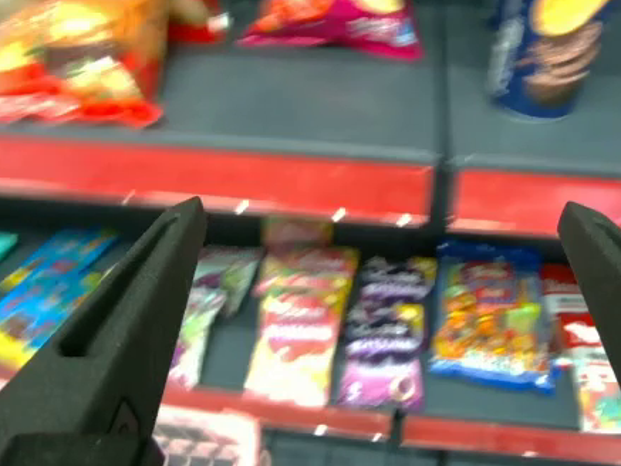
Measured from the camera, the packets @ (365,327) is sixty-eight centimetres away.
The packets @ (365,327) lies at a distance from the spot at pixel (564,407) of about twenty-nine centimetres.
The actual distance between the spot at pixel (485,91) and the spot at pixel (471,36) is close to eleven centimetres.
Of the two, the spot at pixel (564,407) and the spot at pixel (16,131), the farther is the spot at pixel (564,407).
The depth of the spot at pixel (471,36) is forty-six centimetres.
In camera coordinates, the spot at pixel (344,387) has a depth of sixty-three centimetres.
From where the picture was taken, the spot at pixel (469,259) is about seventy-two centimetres away.
